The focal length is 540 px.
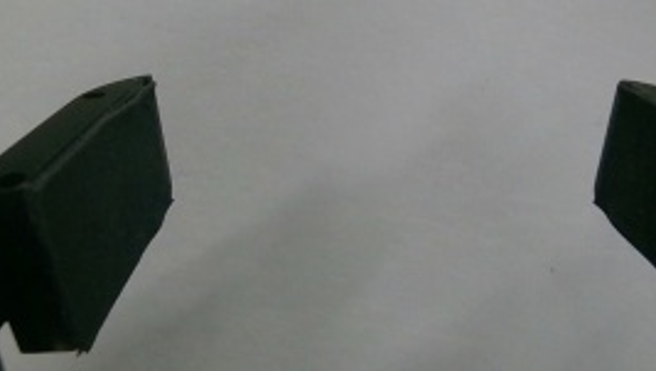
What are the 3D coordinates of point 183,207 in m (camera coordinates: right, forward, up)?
(-0.036, 0.137, -0.005)

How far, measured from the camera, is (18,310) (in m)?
0.073

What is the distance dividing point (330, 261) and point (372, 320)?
0.017 meters

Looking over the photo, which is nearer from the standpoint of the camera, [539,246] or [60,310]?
[60,310]

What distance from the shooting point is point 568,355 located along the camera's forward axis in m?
0.127

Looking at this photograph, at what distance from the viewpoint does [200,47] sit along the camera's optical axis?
155mm

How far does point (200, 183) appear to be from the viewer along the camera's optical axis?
0.459 feet

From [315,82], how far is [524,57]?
0.213ft

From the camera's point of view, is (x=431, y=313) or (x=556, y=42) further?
(x=556, y=42)

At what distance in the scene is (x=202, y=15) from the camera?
0.159m

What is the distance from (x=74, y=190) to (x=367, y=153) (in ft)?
0.278

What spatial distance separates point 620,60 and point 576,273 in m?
0.073

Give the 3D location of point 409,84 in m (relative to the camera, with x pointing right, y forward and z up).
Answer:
(0.024, 0.153, 0.029)

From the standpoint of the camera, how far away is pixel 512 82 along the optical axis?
6.12 inches

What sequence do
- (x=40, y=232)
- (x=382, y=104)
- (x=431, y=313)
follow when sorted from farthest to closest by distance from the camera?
(x=382, y=104) > (x=431, y=313) > (x=40, y=232)

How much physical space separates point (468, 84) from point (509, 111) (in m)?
0.014

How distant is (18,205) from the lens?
6.6cm

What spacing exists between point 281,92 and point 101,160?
7.8 cm

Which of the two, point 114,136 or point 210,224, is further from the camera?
point 210,224

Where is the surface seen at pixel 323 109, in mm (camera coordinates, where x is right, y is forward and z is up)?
(-1, 149, 21)

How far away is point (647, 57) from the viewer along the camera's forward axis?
0.161 metres

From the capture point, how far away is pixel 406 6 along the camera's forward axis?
164mm

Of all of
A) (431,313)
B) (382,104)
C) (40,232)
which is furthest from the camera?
(382,104)
